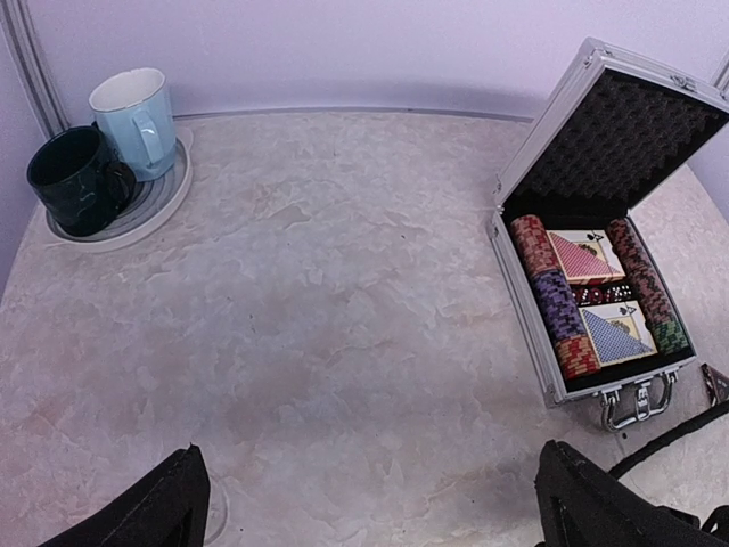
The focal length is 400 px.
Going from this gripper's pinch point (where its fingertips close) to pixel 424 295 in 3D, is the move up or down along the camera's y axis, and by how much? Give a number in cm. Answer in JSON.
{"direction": "up", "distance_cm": 3.1}

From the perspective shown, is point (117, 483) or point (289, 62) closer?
point (117, 483)

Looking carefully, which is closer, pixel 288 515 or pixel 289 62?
pixel 288 515

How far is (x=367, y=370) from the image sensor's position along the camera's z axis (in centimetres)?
32.8

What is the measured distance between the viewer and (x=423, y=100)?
1.848ft

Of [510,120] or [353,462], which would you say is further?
[510,120]

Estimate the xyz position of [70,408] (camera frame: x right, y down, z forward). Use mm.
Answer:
(-255, 116, 269)

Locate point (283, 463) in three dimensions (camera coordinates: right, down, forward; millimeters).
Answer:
(-63, 143, 277)

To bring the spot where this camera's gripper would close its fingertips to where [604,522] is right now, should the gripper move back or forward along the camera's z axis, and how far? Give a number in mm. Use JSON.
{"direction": "back", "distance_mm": 35}

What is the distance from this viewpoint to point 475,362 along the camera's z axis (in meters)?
0.34

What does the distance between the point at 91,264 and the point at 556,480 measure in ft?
1.40

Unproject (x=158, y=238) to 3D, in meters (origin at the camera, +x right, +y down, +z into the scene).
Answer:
(-0.213, -0.037, 0.375)

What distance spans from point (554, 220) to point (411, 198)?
16.2 cm

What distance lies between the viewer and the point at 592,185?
0.40 meters

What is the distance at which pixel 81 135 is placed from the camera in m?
0.33

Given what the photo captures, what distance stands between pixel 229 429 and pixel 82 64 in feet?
1.67

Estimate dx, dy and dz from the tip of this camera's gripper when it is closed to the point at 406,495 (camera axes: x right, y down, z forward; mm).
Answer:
(29, 117, 179)

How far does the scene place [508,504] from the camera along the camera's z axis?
0.898 feet

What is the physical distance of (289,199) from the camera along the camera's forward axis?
0.42 metres

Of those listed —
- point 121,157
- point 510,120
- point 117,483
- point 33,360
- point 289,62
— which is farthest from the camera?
point 510,120

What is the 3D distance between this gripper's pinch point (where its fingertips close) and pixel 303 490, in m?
0.21

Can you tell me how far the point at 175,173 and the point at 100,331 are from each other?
19.5cm

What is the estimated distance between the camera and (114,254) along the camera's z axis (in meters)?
0.36

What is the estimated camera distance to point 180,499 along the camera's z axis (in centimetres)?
7.8

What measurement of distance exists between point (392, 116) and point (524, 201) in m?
0.23

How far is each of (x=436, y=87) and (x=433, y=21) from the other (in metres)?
0.11

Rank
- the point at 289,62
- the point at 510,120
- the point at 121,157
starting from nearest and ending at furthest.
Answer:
the point at 121,157, the point at 289,62, the point at 510,120
